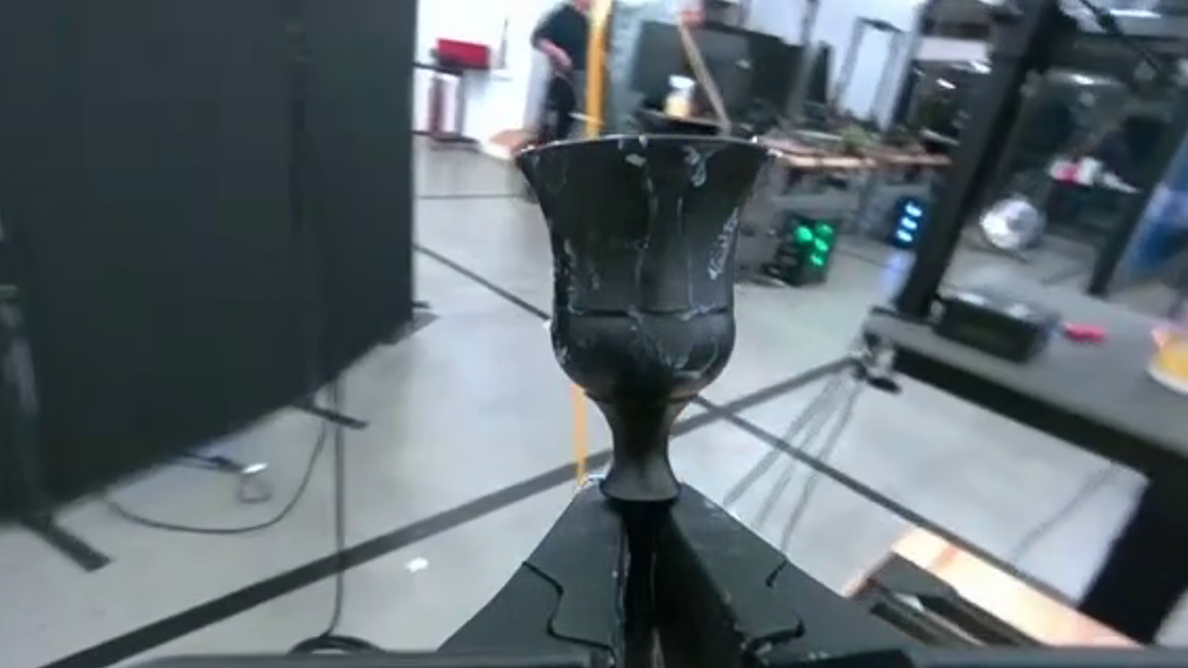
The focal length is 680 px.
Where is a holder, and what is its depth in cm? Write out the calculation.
Position in the image: (644, 272)
Opposite edges: (644, 135), (644, 494)
Size in the image = 494 - 135 = 359 px
Real size ~ 4.7 cm
Depth = focal length * real size / size in the image = 680 * 4.7 / 359 = 8.9 cm
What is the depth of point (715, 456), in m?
2.447
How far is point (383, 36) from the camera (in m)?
2.257
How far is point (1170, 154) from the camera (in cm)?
63.3
